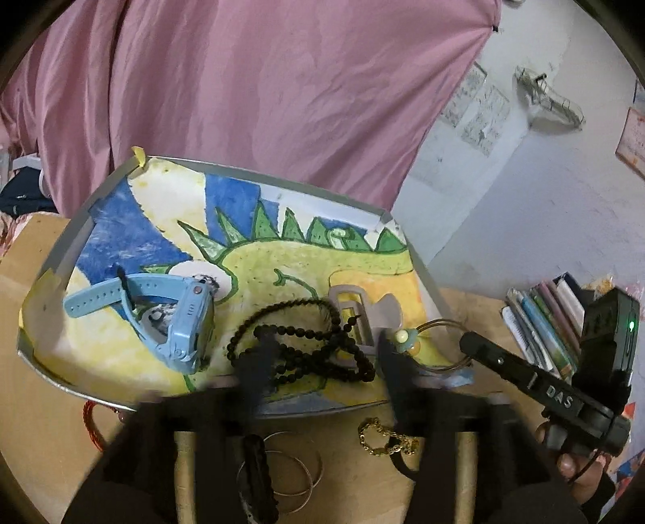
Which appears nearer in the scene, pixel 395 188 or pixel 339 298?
pixel 339 298

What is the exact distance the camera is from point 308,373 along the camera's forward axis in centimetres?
15.6

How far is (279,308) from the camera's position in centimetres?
19.3

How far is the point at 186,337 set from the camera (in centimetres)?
10.6

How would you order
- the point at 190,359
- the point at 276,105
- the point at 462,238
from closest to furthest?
the point at 190,359
the point at 276,105
the point at 462,238

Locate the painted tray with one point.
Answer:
[73,246]

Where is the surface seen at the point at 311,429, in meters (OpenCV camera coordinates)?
(-0.008, 0.103, 0.138)

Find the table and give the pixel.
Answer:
[32, 403]

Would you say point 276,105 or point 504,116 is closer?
point 276,105

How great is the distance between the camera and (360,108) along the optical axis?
550 millimetres

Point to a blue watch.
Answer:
(169, 319)

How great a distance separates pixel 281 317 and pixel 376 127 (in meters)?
0.636

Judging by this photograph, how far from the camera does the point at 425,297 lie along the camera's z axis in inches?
10.37

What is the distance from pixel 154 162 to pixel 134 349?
0.696 ft

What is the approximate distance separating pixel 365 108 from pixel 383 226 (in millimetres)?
433

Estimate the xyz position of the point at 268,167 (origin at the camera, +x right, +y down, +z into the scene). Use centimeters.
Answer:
(-16.2, -30.4, 66.7)

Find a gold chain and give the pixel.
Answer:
[387,439]

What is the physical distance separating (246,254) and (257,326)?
77 mm

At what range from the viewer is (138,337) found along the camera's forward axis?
4.88 inches

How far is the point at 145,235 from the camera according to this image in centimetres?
18.0

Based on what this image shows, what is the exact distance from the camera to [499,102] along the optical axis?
59.0 cm
